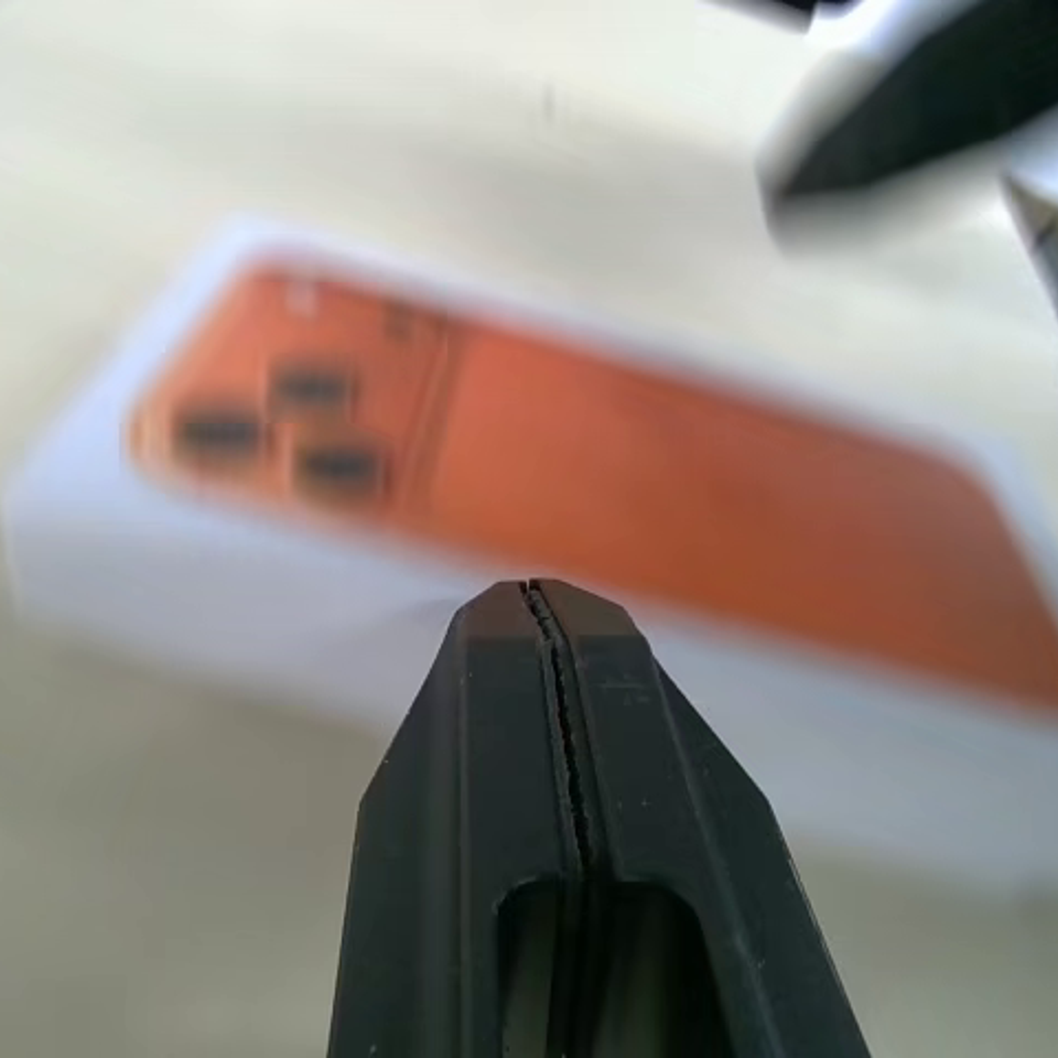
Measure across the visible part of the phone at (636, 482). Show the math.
Physical size ≈ 13.4 cm
Opposite edges: (170, 359), (1041, 590)
Apparent size = √((1041 - 170)² + (590 - 359)²) = 901 px
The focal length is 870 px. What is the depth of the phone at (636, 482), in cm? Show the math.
Depth = focal length × physical size / apparent size = 870 × 13.4 / 901 = 12.9 cm
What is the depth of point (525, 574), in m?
0.108
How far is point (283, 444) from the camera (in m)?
0.114
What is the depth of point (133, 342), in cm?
12.1
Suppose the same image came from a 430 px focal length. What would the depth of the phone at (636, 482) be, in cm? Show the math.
Depth = focal length × physical size / apparent size = 430 × 13.4 / 901 = 6.4 cm
